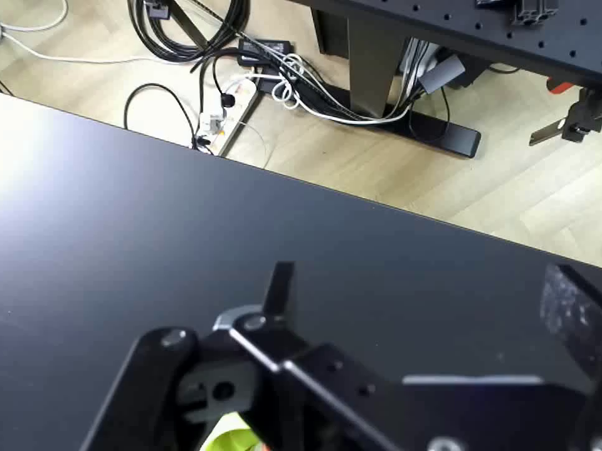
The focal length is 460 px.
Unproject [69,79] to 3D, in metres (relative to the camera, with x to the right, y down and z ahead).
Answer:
(-0.653, -0.416, 1.365)

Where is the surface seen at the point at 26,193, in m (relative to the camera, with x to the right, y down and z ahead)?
(-0.302, -0.036, 0.534)

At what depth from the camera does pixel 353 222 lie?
488 millimetres

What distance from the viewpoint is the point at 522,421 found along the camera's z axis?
0.082 meters

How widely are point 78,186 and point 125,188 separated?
5.3cm

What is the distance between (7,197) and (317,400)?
1.841 feet

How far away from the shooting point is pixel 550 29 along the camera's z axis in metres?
0.500

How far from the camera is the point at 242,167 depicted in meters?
0.501

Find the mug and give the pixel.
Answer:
[229,433]

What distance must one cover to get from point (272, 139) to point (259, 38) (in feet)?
0.922

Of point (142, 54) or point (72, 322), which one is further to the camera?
point (142, 54)

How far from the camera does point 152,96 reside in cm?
133.3

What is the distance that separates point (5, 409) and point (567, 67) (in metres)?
0.747

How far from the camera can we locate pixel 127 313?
52.4 centimetres

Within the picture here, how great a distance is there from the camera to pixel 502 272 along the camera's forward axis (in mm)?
472

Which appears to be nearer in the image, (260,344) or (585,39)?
(260,344)

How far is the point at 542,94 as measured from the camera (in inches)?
46.86

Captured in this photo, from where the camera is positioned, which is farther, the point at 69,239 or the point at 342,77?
the point at 342,77
